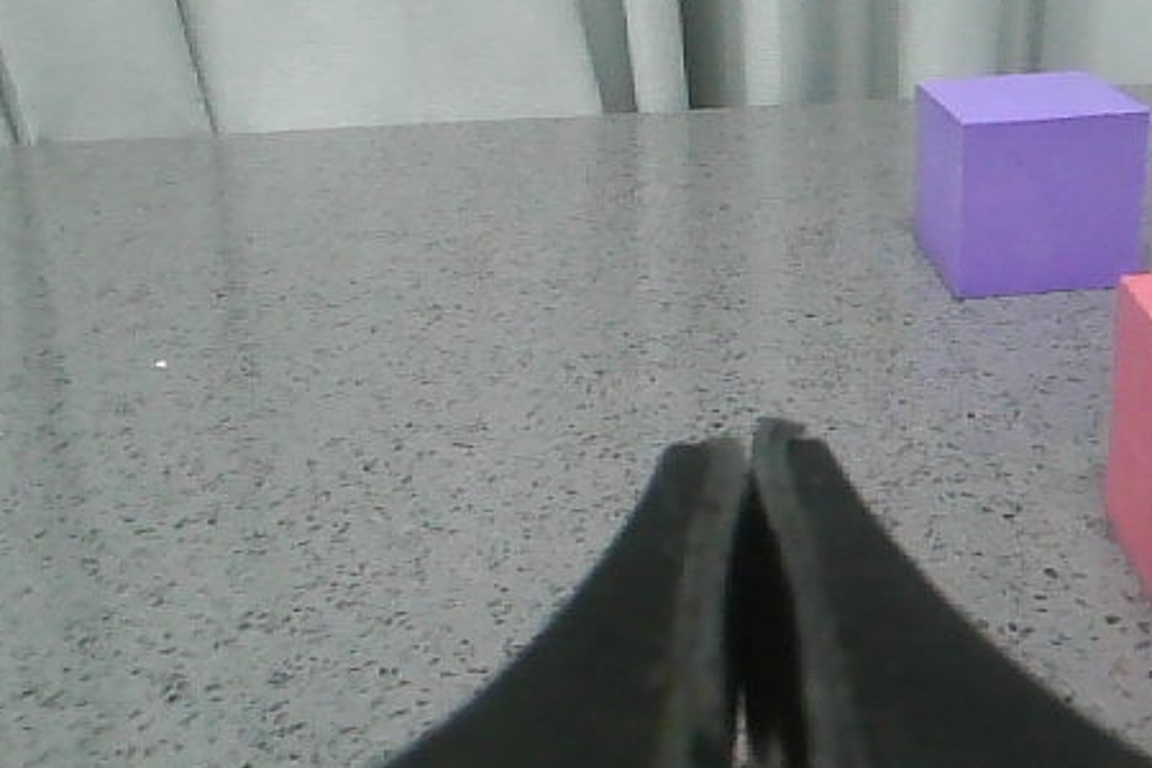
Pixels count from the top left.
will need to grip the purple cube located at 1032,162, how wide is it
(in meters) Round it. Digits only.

0.08

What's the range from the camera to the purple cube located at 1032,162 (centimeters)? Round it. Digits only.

40

